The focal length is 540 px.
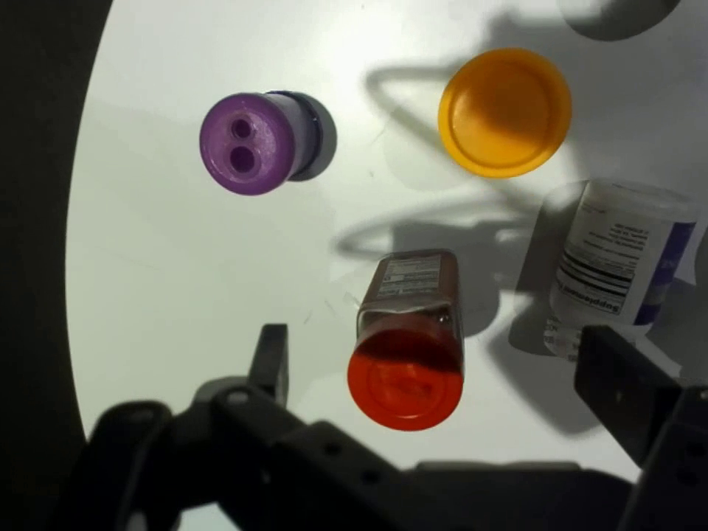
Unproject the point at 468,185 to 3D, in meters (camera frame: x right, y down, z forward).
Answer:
(0.060, -0.042, 0.286)

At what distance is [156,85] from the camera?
29.9 centimetres

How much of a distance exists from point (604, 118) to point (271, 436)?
9.34 inches

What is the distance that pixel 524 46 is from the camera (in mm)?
259

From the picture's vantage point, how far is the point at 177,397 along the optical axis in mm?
371

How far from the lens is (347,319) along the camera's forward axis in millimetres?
326

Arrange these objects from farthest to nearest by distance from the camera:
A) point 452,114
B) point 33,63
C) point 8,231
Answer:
point 8,231 → point 33,63 → point 452,114

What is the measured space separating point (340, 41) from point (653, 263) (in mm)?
179

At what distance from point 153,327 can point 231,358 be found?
0.057 metres

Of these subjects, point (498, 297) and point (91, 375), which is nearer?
point (498, 297)

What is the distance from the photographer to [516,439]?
330 millimetres

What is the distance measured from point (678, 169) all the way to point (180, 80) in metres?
0.259

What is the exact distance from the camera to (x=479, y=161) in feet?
0.747

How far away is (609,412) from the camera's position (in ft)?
0.474

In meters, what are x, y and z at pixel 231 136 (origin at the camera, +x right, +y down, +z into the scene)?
(-0.054, -0.057, 0.238)

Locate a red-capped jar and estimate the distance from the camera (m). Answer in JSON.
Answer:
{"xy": [408, 362], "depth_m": 0.206}

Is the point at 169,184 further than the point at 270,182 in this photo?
Yes

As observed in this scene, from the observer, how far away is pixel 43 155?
0.327 meters
